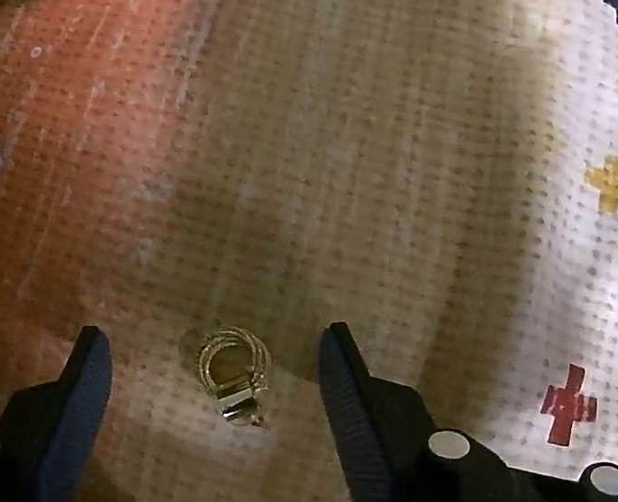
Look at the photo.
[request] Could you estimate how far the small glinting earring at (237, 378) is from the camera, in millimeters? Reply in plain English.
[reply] The z-distance from the camera to the small glinting earring at (237, 378) is 131 mm.
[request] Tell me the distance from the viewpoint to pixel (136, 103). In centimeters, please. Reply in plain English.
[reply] From where the picture was taken, pixel (136, 103) is about 14.3 cm away.
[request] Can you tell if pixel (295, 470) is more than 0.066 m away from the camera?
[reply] yes
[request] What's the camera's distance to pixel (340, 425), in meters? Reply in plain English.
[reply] The distance between the lens and pixel (340, 425) is 0.103 m.
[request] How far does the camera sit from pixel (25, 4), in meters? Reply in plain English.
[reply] The range from the camera to pixel (25, 4) is 0.151 m.
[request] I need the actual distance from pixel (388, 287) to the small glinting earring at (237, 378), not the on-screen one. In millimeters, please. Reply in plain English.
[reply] Pixel (388, 287) and the small glinting earring at (237, 378) are 42 mm apart.
